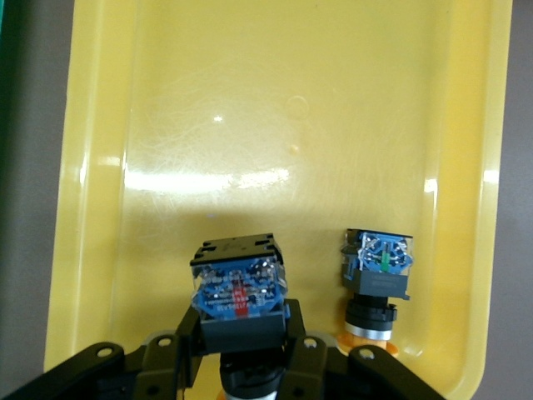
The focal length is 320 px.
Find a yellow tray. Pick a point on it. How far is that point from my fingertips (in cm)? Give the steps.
Where the fingertips would meet: at (247, 318), depth ≈ 16.4 cm
Yellow tray: at (298, 120), depth ≈ 21.8 cm
Forward = object depth − fingertip depth = 21.8 − 16.4 = 5.4 cm
Right of the fingertips ≈ 3.1 cm
Down from the fingertips ≈ -11.5 cm
Distance = √(forward² + right² + down²) = √(5.4² + 3.1² + (-11.5)²) = 13.1 cm
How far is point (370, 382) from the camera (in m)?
0.099
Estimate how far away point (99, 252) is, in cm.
18.8
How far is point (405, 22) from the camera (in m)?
0.231
